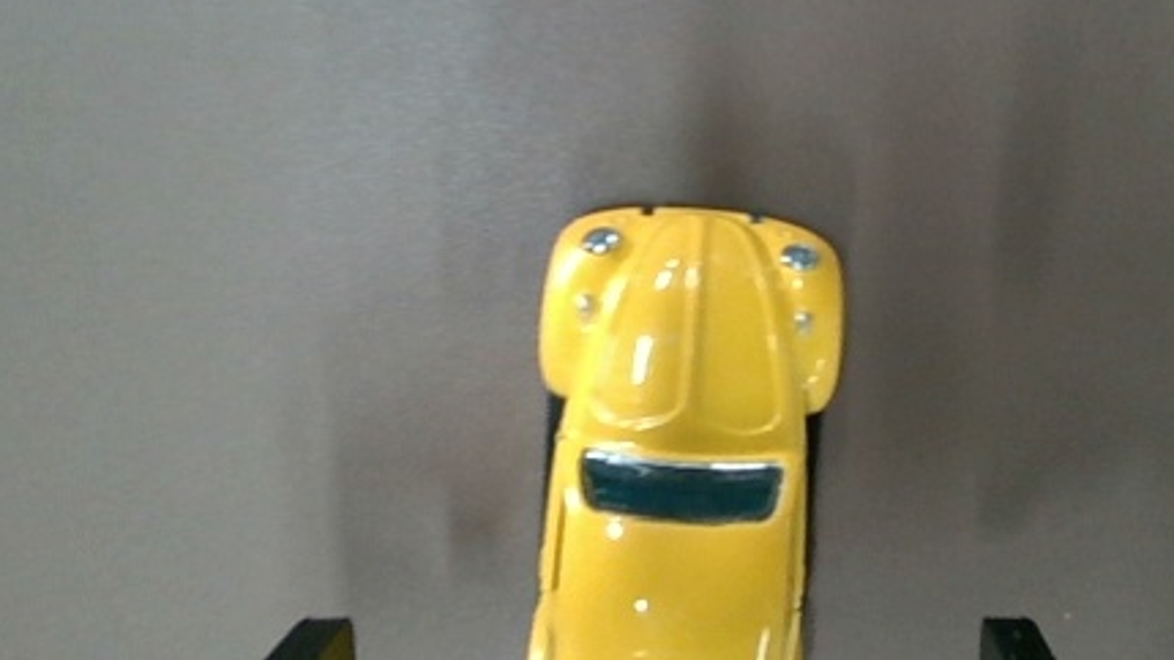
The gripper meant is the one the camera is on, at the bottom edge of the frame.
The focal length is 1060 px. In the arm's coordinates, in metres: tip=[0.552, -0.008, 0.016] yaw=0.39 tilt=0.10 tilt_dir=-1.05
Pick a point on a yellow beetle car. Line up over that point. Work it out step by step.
Yellow beetle car: pixel (670, 514)
Spot straight below the gripper: (670, 637)
Gap right in the picture ≈ 0.002 m
Gap up in the picture ≈ 0.025 m
Picture right, in the arm's axes = (cos(yaw), sin(yaw)) = (cos(0.39), sin(0.39)) = (0.925, 0.380)
Picture up, in the arm's axes = (-sin(yaw), cos(yaw)) = (-0.380, 0.925)
Move = gap right × picture right + gap up × picture up = 0.002 × (0.925, 0.380) + 0.025 × (-0.380, 0.925) = (-0.008, 0.024) m
Goal = tip + move = (0.552, -0.008) + (-0.008, 0.024) = (0.544, 0.016) m
Length of the move = √((-0.008)² + 0.024²) = 0.025 m
Lined up before moving (within 0.02 m)? 0.025 ≥ 0.02, so no
